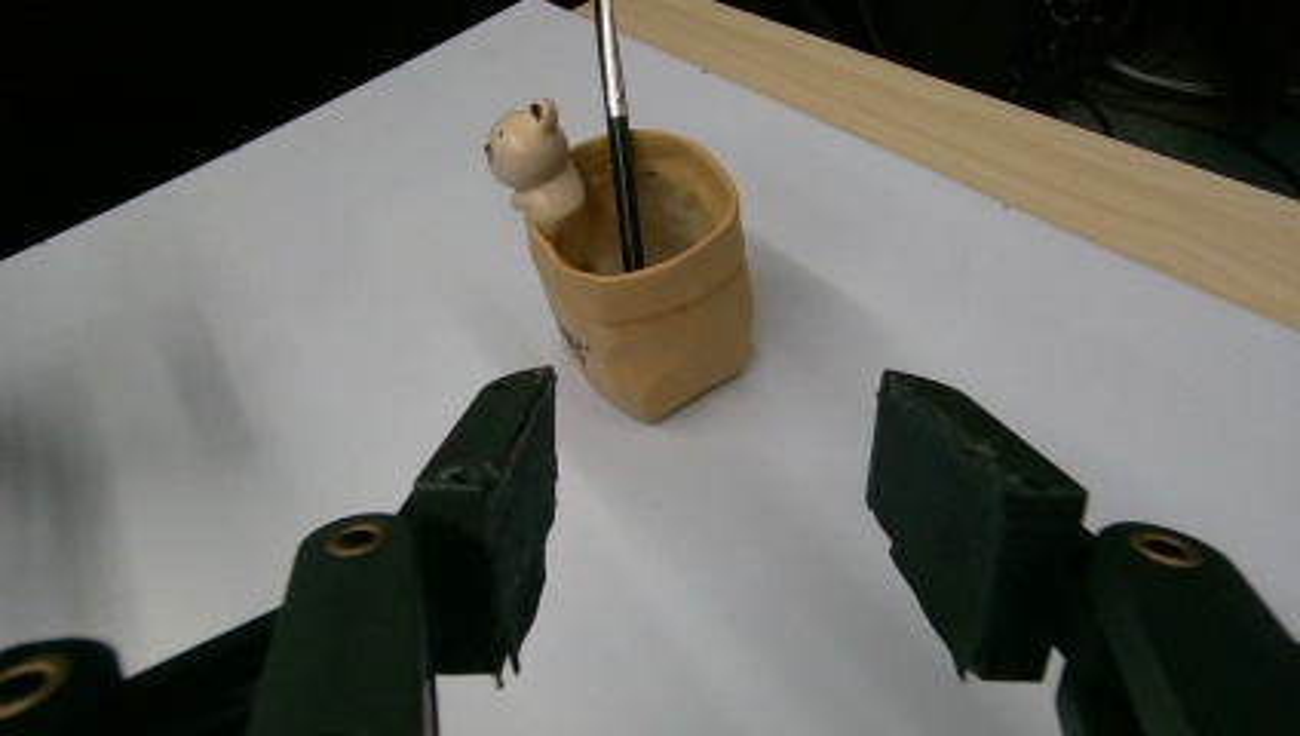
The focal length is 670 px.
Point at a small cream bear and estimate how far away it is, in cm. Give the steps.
Position in the image: (528, 164)
Endpoints: (513, 111), (552, 224)
Span in pixels = √((552 − 513)² + (224 − 111)²) = 120 px
Physical span ≈ 3.6 cm
Distance from the camera = focal length × physical span / span in pixels = 670 × 3.6 / 120 = 20.1 cm
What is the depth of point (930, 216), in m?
0.294
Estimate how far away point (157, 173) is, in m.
0.507
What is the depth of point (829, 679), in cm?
18.7
